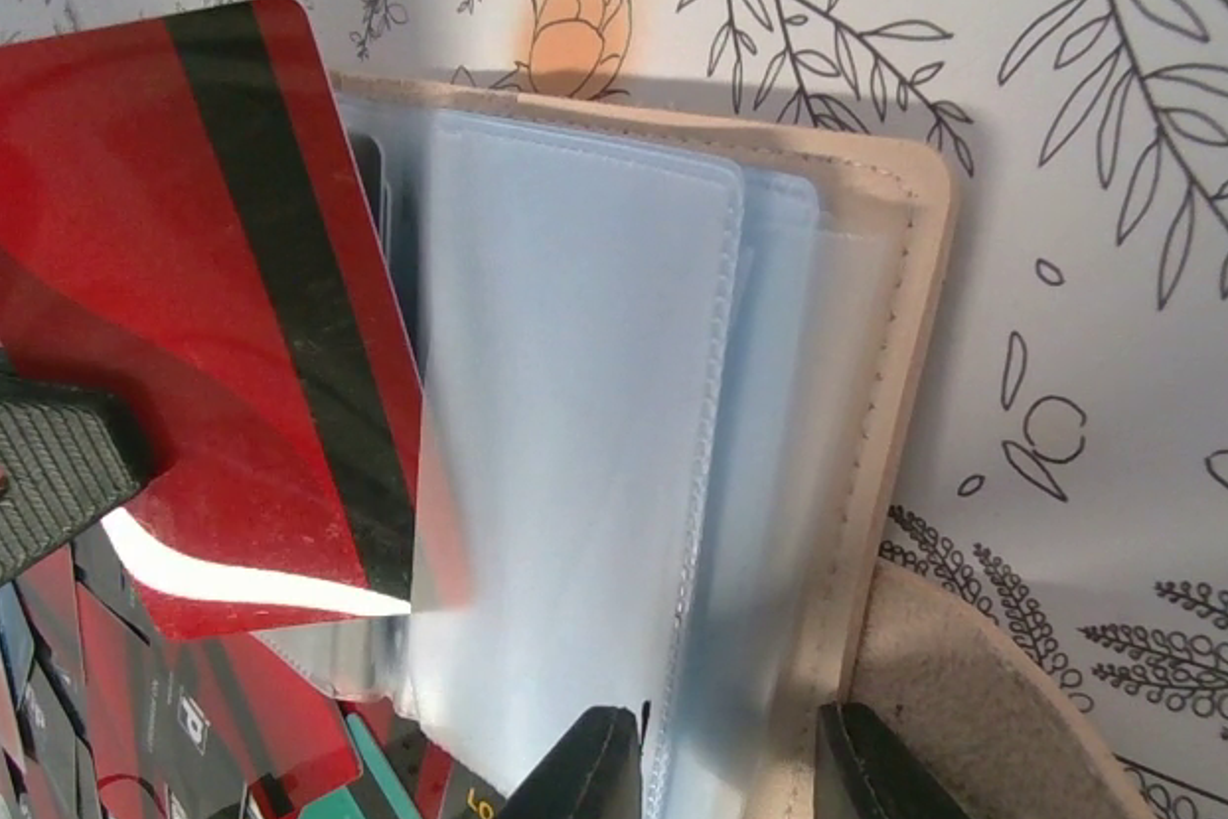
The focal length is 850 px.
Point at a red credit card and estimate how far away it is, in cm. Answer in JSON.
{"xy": [129, 154], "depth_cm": 10.7}
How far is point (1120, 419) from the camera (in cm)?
7.3
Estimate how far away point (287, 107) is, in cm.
10.7
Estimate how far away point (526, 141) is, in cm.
10.0
